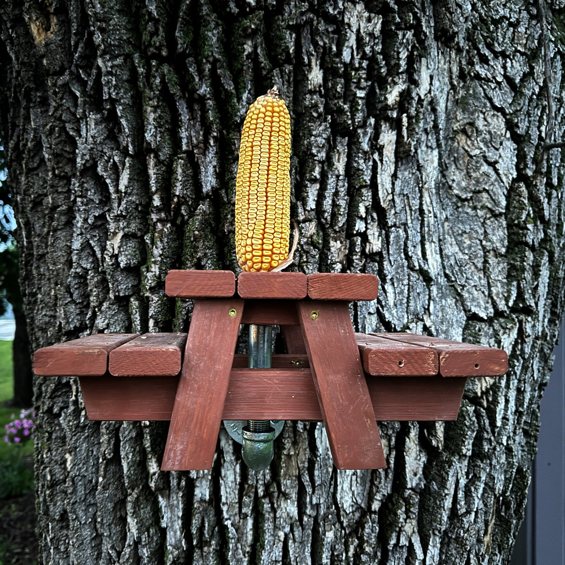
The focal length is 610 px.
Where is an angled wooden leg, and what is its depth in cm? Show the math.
Position in the image: (203, 384)
Edge pixels: (183, 469), (223, 298)
Span in pixels = √((223 − 183)² + (469 − 298)²) = 176 px
True span ≈ 15.6 cm
Depth = focal length × true span ÷ span in pixels = 610 × 15.6 ÷ 176 = 54.1 cm
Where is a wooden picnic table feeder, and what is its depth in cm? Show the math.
Position in the image: (264, 378)
Edge pixels: (34, 365), (505, 372)
Span in pixels = √((505 − 34)² + (372 − 365)²) = 471 px
True span ≈ 42.3 cm
Depth = focal length × true span ÷ span in pixels = 610 × 42.3 ÷ 471 = 54.8 cm
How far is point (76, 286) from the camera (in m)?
0.792
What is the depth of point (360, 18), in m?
0.771
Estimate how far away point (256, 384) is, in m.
0.560
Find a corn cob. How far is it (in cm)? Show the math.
Position in the image: (264, 186)
Edge pixels: (259, 270), (269, 91)
Span in pixels = √((269 − 259)² + (270 − 91)²) = 179 px
True span ≈ 17.5 cm
Depth = focal length × true span ÷ span in pixels = 610 × 17.5 ÷ 179 = 59.6 cm
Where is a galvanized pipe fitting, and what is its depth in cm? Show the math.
Position in the image: (258, 427)
Edge pixels: (257, 469), (260, 326)
Span in pixels = √((260 − 257)² + (469 − 326)²) = 143 px
True span ≈ 14.3 cm
Depth = focal length × true span ÷ span in pixels = 610 × 14.3 ÷ 143 = 61.0 cm
